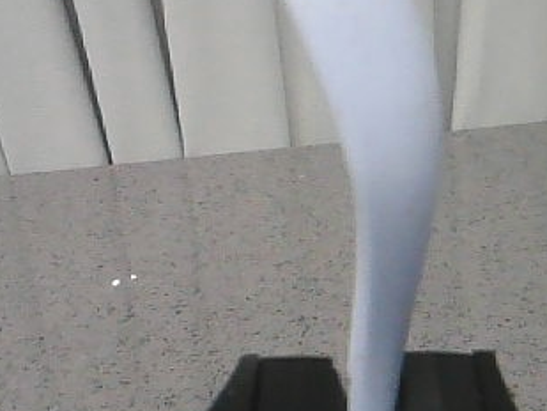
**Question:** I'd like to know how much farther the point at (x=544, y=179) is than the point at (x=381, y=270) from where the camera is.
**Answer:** 57.8 cm

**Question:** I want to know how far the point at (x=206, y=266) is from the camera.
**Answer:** 61.2 cm

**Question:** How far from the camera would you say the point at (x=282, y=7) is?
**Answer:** 72.7 cm

